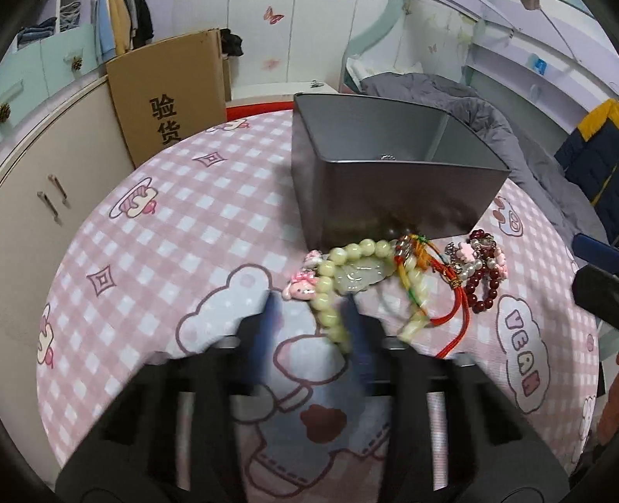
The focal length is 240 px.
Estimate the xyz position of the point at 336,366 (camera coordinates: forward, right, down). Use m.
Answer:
(0.111, 0.013, 0.058)

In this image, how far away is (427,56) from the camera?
1.22 metres

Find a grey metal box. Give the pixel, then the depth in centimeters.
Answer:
[391,185], 11.2 centimeters

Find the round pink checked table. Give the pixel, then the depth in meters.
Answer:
[162,240], 0.145 meters

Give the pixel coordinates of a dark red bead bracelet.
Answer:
(482,286)

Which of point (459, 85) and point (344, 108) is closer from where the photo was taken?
point (344, 108)

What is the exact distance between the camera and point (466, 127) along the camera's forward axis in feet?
0.49

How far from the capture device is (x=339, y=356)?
114 mm

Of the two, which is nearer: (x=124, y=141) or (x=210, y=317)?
(x=210, y=317)

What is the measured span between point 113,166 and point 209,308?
968 millimetres

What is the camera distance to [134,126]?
67.7 cm

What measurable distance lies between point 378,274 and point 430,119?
6.14 inches

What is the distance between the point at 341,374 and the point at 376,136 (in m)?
0.19

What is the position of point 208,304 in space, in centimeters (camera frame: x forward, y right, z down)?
(12.4, -5.6, 3.0)

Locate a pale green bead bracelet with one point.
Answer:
[329, 294]

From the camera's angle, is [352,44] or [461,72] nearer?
[352,44]

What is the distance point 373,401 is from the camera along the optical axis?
10.0 centimetres

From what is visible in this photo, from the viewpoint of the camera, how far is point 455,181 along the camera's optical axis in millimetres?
117

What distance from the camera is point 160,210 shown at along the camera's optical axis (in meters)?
0.16

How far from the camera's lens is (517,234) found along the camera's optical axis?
17.7 cm

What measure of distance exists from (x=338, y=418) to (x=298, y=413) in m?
0.02
